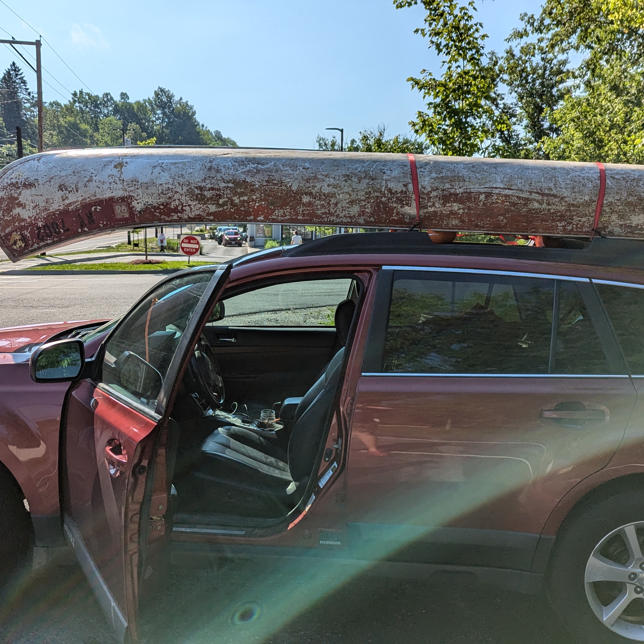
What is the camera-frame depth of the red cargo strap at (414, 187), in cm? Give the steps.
Edge pixels: (412, 153), (414, 228)
Real span parallel to the image plane ≈ 30.3 cm
Span in pixels = √((414 − 412)² + (228 − 153)²) = 75 px
Focal length ≈ 680 px
Distance = focal length × real span ÷ span in pixels = 680 × 30.3 ÷ 75 = 274.7 cm
